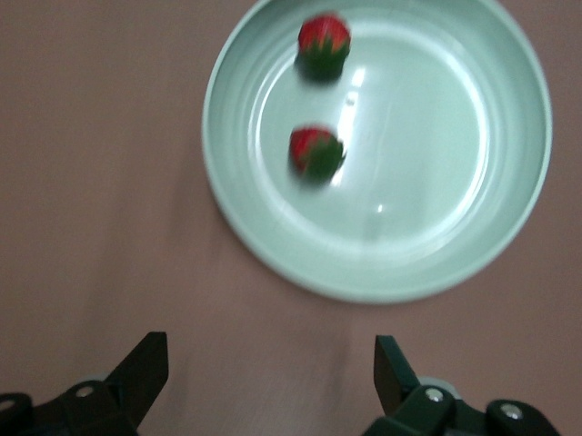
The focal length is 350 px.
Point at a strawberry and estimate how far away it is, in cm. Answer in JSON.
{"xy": [316, 152], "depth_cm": 19.4}
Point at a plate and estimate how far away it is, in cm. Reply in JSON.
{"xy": [437, 108], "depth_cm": 22.0}
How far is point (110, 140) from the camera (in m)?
0.226
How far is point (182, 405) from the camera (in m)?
0.216
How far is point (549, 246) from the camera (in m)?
0.218
